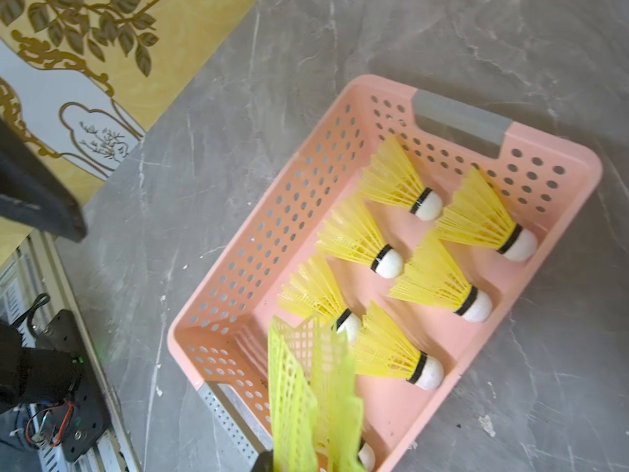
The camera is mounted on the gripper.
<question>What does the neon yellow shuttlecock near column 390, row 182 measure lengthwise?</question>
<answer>69 mm</answer>
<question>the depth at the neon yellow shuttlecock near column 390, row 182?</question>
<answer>306 mm</answer>
